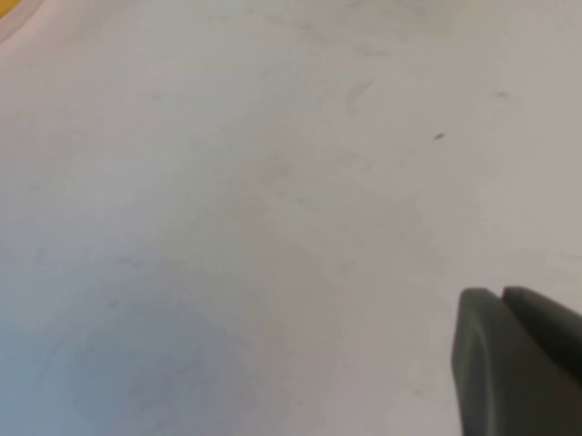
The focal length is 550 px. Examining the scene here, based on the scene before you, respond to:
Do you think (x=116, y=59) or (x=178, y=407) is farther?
(x=116, y=59)

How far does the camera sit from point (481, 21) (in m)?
0.364

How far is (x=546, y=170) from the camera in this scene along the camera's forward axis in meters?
0.318

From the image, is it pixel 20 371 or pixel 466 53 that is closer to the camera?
pixel 20 371

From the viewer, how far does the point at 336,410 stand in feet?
0.859

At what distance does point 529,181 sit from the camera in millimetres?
316

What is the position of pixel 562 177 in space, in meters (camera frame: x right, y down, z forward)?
(0.160, -0.027, 0.316)

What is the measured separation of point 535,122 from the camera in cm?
33.2

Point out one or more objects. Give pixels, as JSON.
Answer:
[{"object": "pink plate", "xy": [14, 23]}]

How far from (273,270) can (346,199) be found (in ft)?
0.197

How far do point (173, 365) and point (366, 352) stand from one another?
0.316ft

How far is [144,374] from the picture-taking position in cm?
27.0

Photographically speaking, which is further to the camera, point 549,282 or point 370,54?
point 370,54

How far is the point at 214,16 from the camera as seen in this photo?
0.371 metres

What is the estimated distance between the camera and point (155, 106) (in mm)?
341

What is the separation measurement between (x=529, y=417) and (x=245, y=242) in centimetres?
23.9

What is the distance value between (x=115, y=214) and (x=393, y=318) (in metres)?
0.162

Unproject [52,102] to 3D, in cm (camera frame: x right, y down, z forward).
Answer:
(-14.4, -7.6, 34.4)
